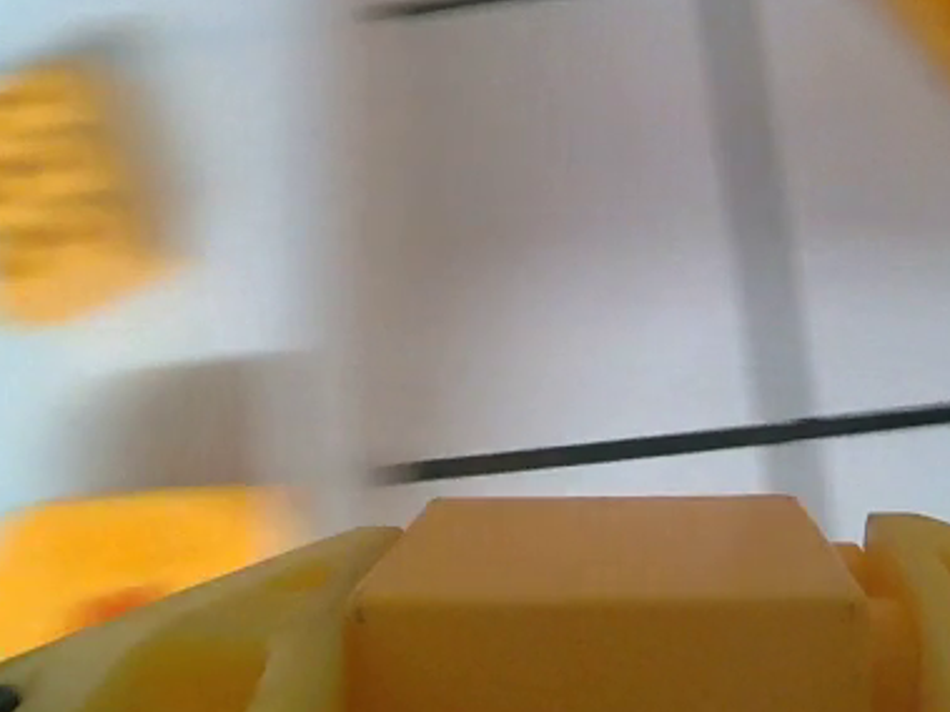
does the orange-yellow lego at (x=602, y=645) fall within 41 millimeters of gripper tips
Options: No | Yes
Yes
